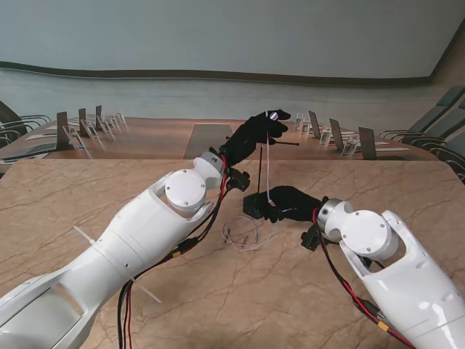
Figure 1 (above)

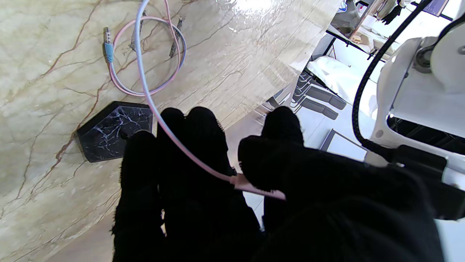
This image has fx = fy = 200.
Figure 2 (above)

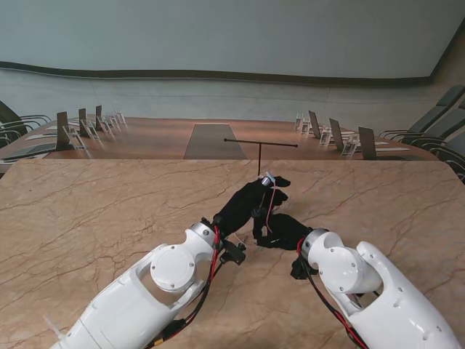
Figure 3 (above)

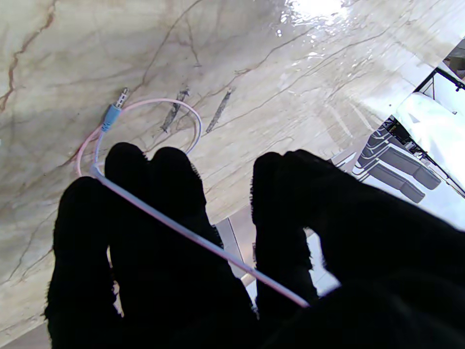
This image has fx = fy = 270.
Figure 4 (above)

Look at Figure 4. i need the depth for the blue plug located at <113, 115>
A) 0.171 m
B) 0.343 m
A
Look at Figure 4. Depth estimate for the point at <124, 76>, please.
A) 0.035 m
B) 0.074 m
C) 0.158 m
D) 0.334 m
C
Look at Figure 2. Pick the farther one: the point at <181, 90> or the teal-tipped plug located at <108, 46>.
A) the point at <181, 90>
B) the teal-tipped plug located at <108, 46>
A
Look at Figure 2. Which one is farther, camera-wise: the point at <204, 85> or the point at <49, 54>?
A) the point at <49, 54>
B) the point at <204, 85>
B
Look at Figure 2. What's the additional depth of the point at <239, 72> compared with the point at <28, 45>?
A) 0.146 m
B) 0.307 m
B
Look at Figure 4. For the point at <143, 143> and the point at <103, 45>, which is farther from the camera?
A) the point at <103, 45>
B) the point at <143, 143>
B
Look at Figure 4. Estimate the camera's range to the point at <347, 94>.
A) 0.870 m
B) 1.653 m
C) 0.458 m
C
